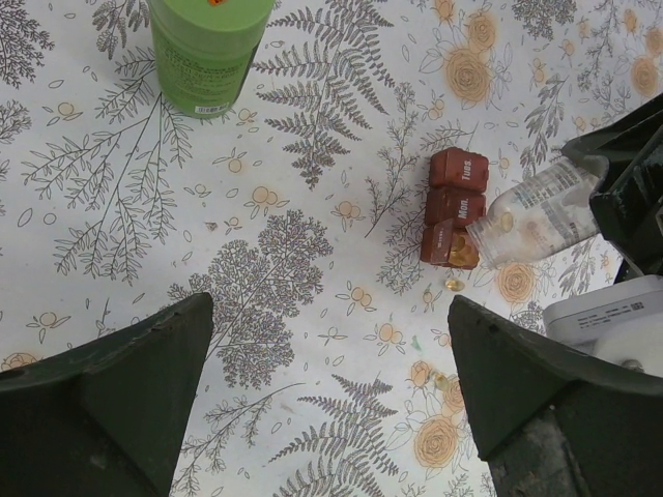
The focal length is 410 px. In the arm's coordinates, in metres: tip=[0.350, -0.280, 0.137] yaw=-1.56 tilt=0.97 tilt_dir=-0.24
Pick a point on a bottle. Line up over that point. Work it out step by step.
Bottle: at (542, 216)
Where the gripper would land: (264, 291)
Offset right in the picture: about 0.151 m
Offset up in the picture: about 0.048 m
Picture right, in the arm's axes = (cos(yaw), sin(yaw)) = (cos(-1.56), sin(-1.56)) = (0.011, -1.000)
Picture up, in the arm's axes = (-sin(yaw), cos(yaw)) = (1.000, 0.011)
Move = offset right * picture right + offset up * picture up = 0.151 * (0.011, -1.000) + 0.048 * (1.000, 0.011) = (0.050, -0.150) m
Goal = tip + move = (0.350, -0.280) + (0.050, -0.150) = (0.400, -0.430) m
Distance to move = sqrt(0.050^2 + (-0.150)^2) = 0.158 m
Lined up before the move (within 0.02 m)? 0.158 >= 0.02, so no
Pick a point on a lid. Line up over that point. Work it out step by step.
Lid: at (224, 28)
Where the gripper would land: (264, 291)
Offset right in the picture: about -0.039 m
Offset up in the picture: about 0.104 m
Picture right, in the arm's axes = (cos(yaw), sin(yaw)) = (cos(-1.56), sin(-1.56)) = (0.011, -1.000)
Picture up, in the arm's axes = (-sin(yaw), cos(yaw)) = (1.000, 0.011)
Move = offset right * picture right + offset up * picture up = -0.039 * (0.011, -1.000) + 0.104 * (1.000, 0.011) = (0.104, 0.040) m
Goal = tip + move = (0.350, -0.280) + (0.104, 0.040) = (0.454, -0.240) m
Distance to move = sqrt(0.104^2 + 0.040^2) = 0.111 m
Lined up before the move (within 0.02 m)? 0.111 >= 0.02, so no
